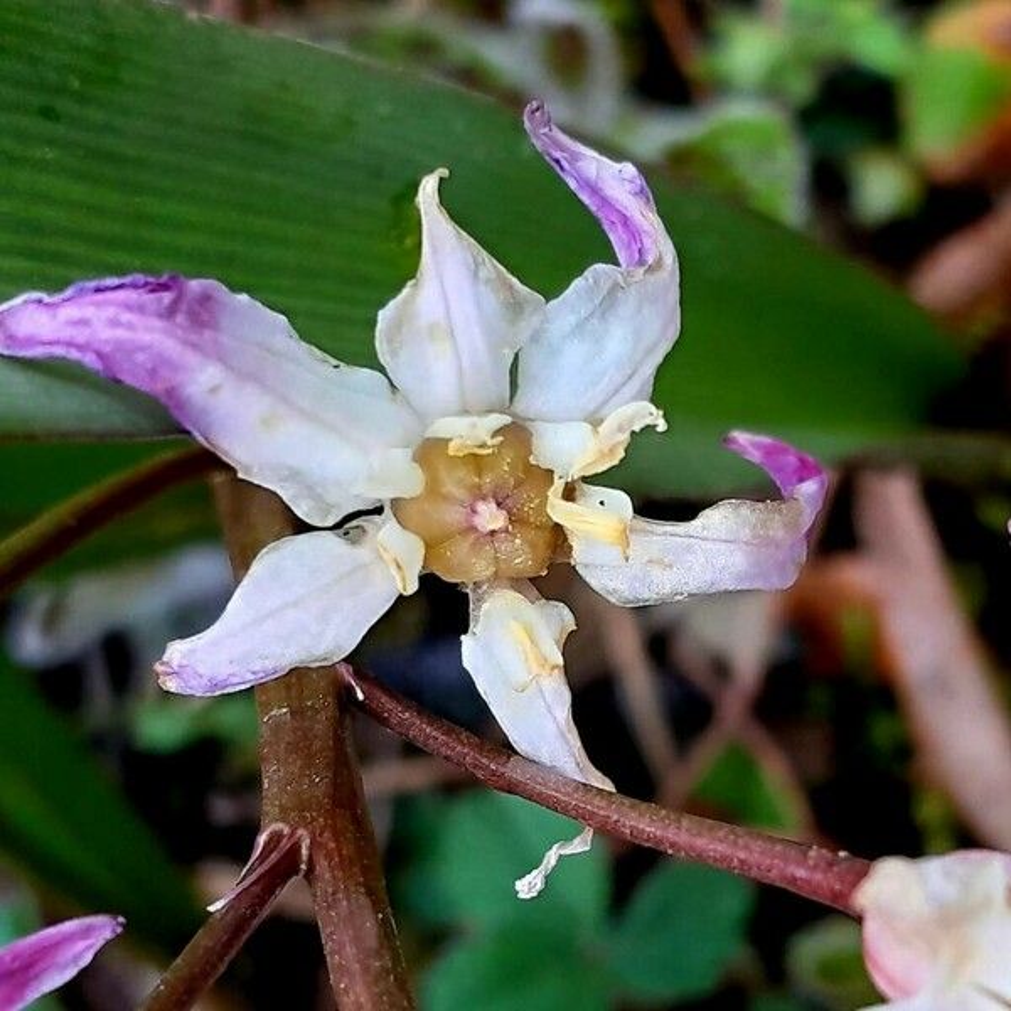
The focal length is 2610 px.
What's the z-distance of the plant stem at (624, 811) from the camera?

7.6 centimetres

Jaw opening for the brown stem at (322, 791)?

0.3 centimetres

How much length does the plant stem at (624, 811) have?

1.5 centimetres

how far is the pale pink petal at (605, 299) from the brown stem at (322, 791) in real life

1.8 centimetres

